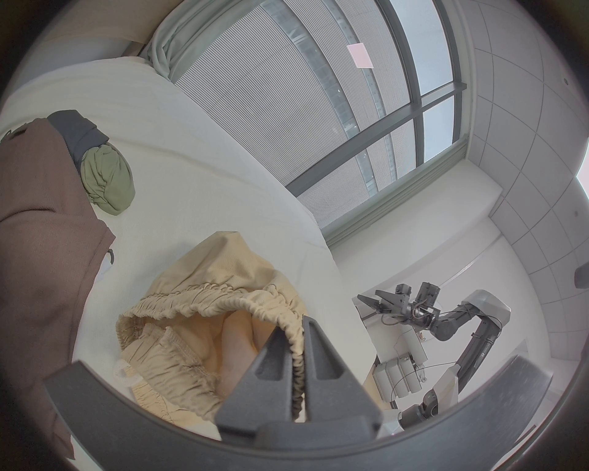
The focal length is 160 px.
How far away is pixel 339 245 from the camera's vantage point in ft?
7.29

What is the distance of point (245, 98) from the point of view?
84.3 centimetres

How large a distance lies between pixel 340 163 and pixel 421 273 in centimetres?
214.3

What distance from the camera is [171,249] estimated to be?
238 millimetres

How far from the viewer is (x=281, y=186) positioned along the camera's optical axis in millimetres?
1248

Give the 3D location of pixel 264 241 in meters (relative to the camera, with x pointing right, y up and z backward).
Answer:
(-0.101, -0.019, -0.543)

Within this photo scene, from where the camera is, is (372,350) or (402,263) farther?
(402,263)

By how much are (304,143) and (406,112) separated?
1089 millimetres

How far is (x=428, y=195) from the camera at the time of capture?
176.5 cm

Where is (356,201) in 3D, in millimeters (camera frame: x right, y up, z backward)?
(785, 439, -1889)

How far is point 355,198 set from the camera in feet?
6.05

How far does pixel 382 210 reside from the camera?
1.90 metres

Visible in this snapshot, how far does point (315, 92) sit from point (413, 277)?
271.6cm

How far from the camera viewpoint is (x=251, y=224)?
0.52m

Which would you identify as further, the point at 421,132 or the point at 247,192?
the point at 421,132

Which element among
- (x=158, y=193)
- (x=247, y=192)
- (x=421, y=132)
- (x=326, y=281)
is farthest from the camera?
(x=421, y=132)

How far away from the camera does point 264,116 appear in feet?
3.23

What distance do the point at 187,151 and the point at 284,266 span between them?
0.51m

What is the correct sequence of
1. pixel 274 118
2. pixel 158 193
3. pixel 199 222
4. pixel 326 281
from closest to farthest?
1. pixel 158 193
2. pixel 199 222
3. pixel 326 281
4. pixel 274 118

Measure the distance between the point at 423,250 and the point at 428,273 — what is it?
752mm

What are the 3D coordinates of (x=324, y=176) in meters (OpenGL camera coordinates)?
(0.284, 0.560, -1.429)

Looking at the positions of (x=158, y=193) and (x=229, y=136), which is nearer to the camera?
(x=158, y=193)

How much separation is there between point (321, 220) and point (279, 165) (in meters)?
0.89
